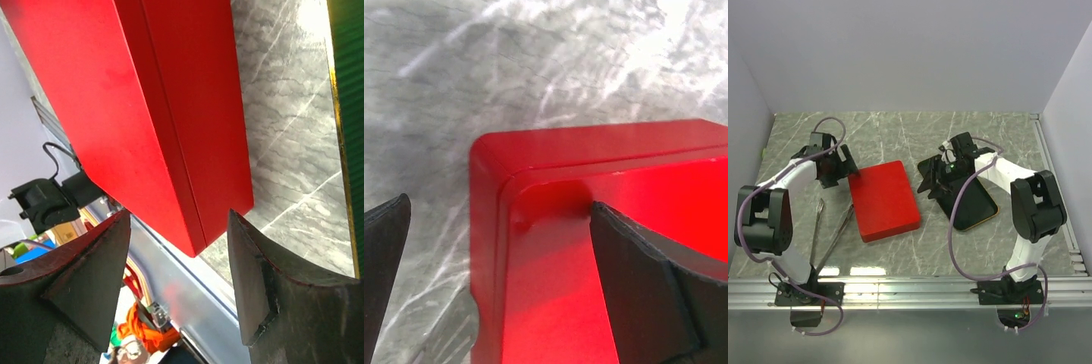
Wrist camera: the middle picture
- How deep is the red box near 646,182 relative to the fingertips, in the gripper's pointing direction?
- 0.5 inches
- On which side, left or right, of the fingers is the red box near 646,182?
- Right
